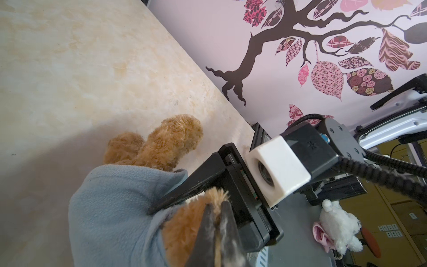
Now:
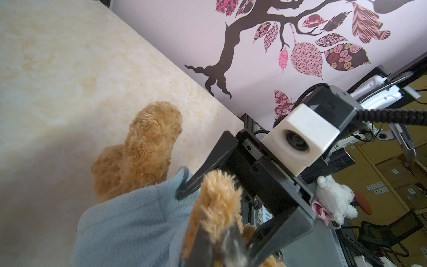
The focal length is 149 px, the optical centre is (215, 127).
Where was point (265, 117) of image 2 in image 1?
[277, 129]
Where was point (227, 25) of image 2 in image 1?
[252, 35]
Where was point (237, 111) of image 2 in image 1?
[250, 119]
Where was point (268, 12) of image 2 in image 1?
[294, 27]
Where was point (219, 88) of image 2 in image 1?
[235, 94]
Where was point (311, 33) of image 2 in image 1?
[335, 54]
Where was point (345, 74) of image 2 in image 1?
[366, 99]
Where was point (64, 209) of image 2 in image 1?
[83, 171]
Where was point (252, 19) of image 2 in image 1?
[277, 32]
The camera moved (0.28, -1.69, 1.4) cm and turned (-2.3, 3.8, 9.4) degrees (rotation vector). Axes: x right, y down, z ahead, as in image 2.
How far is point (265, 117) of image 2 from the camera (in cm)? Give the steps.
In image 1: (277, 129)
Lens distortion: small
Without the rotation = (277, 129) rotated by (2.3, -3.8, -9.4) degrees = (265, 114)
Disparity in y = 114 - 117 = -3 px, too small to triangulate
Depth ~ 72.8 cm
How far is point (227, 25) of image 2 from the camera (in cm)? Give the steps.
In image 1: (252, 35)
Lens distortion: small, but non-square pixels can throw off triangulation
Depth ~ 56.3 cm
